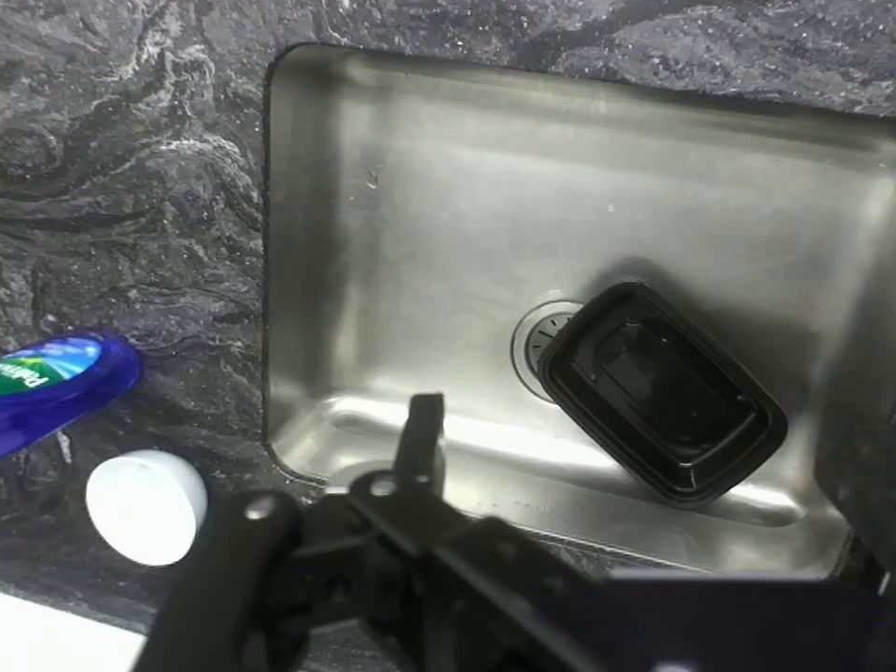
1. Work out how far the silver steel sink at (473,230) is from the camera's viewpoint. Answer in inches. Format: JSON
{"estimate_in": 27.4}
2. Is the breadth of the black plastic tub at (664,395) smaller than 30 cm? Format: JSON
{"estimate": true}
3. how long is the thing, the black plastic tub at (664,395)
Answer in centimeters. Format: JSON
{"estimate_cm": 22.5}
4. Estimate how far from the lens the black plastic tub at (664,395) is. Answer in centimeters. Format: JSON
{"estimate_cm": 70.3}
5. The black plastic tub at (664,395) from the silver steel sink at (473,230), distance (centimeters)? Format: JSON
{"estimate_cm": 25.6}
